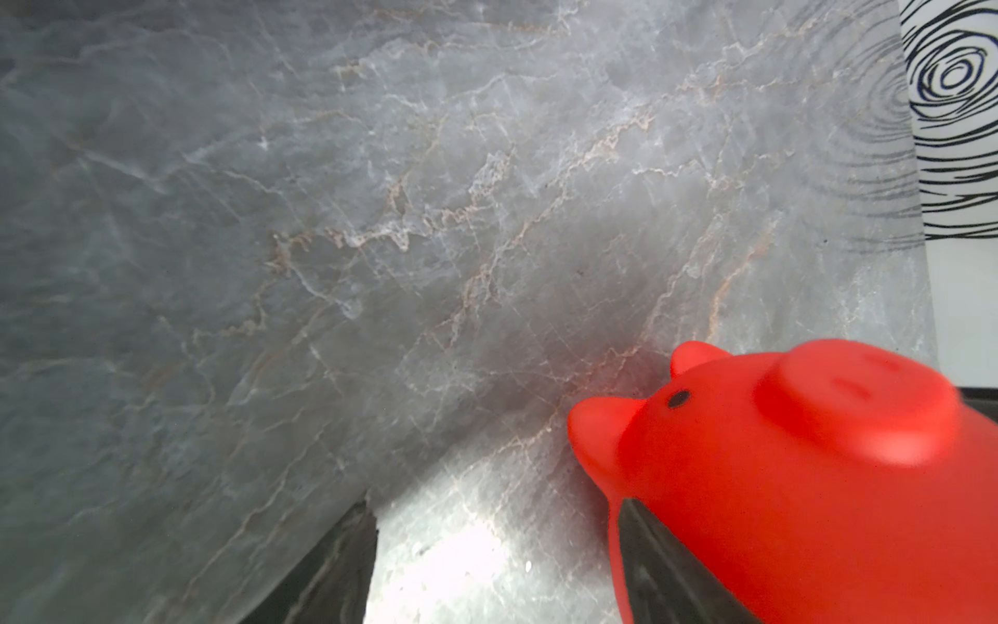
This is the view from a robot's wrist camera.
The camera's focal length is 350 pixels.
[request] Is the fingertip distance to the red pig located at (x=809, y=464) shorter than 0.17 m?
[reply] Yes.
